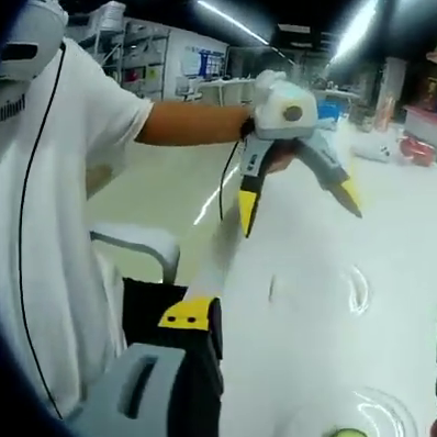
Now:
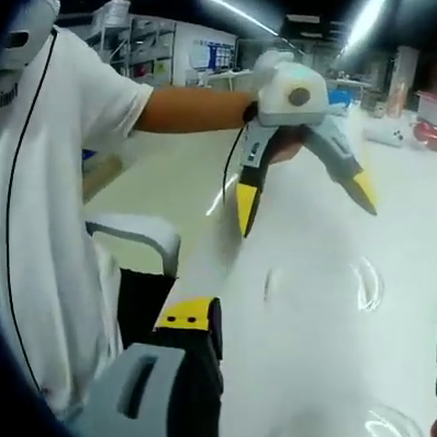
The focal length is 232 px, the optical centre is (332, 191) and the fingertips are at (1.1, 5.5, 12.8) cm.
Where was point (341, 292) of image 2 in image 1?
[334, 296]
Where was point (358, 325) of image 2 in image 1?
[350, 326]
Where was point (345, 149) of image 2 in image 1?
[333, 160]
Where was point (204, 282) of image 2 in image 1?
[203, 285]
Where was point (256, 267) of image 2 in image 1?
[255, 270]
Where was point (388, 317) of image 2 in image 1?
[378, 319]
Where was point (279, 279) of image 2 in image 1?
[280, 282]
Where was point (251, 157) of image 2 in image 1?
[250, 167]
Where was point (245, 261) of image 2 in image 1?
[243, 264]
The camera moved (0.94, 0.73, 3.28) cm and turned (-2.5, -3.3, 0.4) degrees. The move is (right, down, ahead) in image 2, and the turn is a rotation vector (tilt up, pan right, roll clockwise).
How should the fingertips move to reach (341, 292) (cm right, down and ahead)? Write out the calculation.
In image 1: (334, 296)
Lens distortion: small
Corrected for the turn = (334, 296) rotated by (2.5, 3.3, -0.4) degrees = (348, 284)
Disparity in y = 284 - 292 = -8 px, too small to triangulate
Estimated depth ≈ 20.7 cm
Right of the camera ≈ 0.8 cm
Down from the camera ≈ 9.6 cm
Offset = (right, down, depth) - fingertips = (0.8, 9.6, 20.7) - (1.1, 5.5, 12.8) = (-0.3, 4.1, 7.9) cm
Between the fingers? no
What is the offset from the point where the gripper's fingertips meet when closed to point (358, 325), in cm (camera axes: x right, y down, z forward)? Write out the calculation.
In image 1: (350, 326)
Lens distortion: too large to triangulate
Estimated depth ≈ 17.6 cm
Right of the camera ≈ 2.2 cm
Down from the camera ≈ 11.6 cm
Offset = (right, down, depth) - fingertips = (2.2, 11.6, 17.6) - (1.1, 5.5, 12.8) = (1.1, 6.1, 4.8) cm
Between the fingers? no
